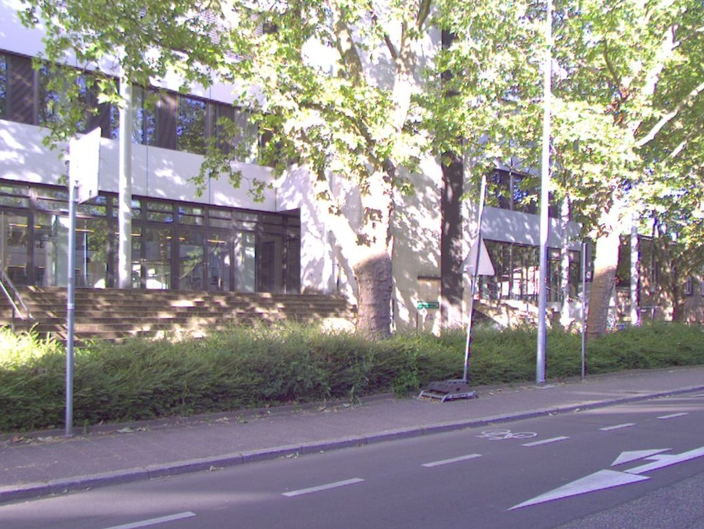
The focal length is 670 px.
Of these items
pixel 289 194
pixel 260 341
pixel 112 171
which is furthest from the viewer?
pixel 289 194

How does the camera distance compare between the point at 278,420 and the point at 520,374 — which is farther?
the point at 520,374

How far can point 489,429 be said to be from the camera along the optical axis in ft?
32.2

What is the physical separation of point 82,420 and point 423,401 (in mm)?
5831

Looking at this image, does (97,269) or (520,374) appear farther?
(97,269)

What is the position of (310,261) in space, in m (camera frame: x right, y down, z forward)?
(-1.58, -0.12, 24.83)

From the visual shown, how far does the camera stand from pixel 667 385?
15.6 m

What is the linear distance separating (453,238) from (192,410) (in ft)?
60.0

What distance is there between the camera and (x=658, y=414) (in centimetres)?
1126

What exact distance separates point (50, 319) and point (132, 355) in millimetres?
6470

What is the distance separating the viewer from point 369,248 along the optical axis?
42.4 feet

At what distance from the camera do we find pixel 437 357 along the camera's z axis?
42.4 ft

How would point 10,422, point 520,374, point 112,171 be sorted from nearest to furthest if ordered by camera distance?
point 10,422, point 520,374, point 112,171

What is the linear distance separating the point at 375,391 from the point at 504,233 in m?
26.8

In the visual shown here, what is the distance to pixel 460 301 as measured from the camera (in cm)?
2652

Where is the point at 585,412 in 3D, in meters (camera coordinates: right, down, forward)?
(3.96, 2.43, 11.69)

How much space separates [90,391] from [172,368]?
1.28m

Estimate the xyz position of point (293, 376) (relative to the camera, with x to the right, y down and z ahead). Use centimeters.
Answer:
(-93, 170, 1046)

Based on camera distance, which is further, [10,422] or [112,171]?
[112,171]

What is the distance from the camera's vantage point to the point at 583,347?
57.6 ft

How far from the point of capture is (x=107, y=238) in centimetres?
2189

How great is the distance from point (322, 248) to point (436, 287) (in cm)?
458

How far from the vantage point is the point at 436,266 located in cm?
2555
